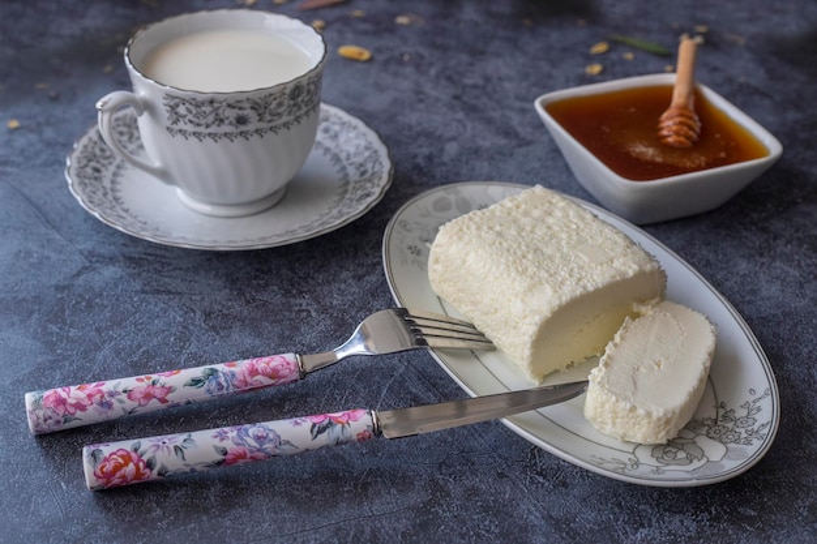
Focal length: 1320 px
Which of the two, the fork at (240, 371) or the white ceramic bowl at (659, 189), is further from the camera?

The white ceramic bowl.

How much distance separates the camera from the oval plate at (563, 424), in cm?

Around 52.1 cm.

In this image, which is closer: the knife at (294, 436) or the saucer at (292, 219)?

The knife.

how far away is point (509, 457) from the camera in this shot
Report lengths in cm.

Around 52.2 cm.

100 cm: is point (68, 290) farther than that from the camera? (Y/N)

N.

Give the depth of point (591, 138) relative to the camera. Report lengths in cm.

Around 68.3 cm.

